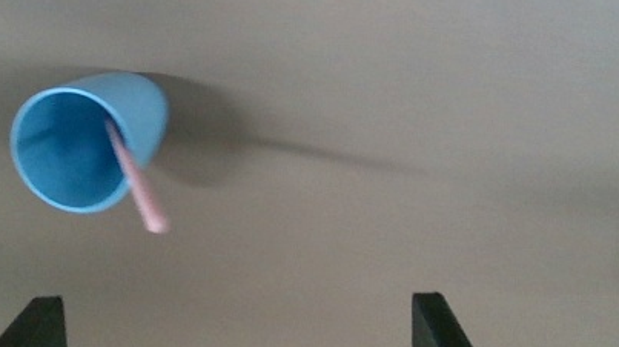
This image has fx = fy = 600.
Q1. From the jaws, how far left or right is the chopstick located at 135,178?
A1. left by 7.0 centimeters

Q2. How far do I shift left or right to line up with the blue cup located at 83,140?
A2. left by 13.0 centimeters

Q3. Distance the end effector must still advance to draw level with the chopstick located at 135,178?
A3. 17.6 centimeters

Q4. Would moving the gripper 60 centimeters in its pointing direction leave it still before the blue cup located at 83,140? Return a boolean.
A4. false

